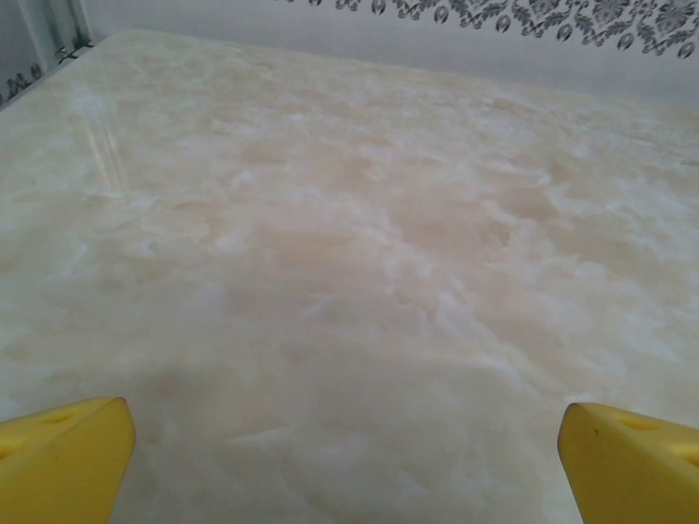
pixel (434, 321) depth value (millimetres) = 197
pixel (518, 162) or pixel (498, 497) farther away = pixel (518, 162)
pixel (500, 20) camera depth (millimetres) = 401
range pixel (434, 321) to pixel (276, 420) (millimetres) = 83
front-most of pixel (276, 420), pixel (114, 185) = pixel (276, 420)
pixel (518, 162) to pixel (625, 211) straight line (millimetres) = 76
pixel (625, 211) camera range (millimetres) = 278
